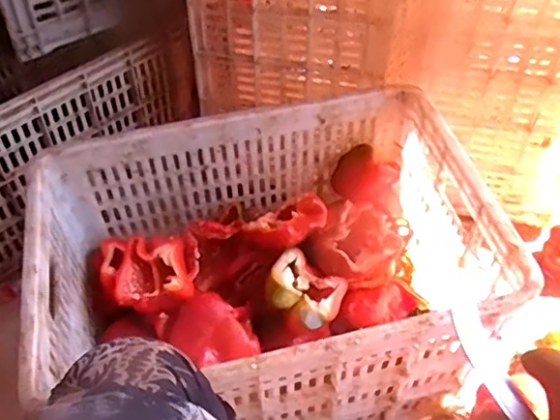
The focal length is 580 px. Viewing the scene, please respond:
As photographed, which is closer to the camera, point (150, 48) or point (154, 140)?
point (154, 140)

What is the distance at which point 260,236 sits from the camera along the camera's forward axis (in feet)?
2.532

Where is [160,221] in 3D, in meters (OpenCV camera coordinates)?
(-0.180, 0.017, 0.865)

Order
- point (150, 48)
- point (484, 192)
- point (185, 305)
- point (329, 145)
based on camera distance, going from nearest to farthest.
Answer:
1. point (484, 192)
2. point (185, 305)
3. point (329, 145)
4. point (150, 48)

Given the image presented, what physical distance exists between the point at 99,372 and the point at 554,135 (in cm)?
75.0

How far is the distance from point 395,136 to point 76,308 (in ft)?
1.632

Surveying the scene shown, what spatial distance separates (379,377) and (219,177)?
13.86 inches

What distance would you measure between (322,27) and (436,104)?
0.207m

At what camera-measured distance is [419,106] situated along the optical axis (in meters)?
0.773

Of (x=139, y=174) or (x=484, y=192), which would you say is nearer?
(x=484, y=192)

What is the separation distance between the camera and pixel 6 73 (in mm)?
848

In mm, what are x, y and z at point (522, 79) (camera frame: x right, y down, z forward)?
(341, -183, 825)

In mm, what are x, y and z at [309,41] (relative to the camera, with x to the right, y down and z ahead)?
(40, -233, 807)

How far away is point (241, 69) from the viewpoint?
35.40 inches

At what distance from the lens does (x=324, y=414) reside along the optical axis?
2.254 feet

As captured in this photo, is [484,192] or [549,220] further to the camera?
[549,220]

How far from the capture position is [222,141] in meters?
0.773

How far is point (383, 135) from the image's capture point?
833 mm

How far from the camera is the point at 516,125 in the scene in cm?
87.8

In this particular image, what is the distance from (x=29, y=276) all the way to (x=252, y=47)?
1.521 ft

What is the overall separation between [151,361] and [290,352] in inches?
6.40

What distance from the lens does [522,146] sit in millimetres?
899

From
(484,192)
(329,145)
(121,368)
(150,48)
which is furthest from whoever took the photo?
(150,48)
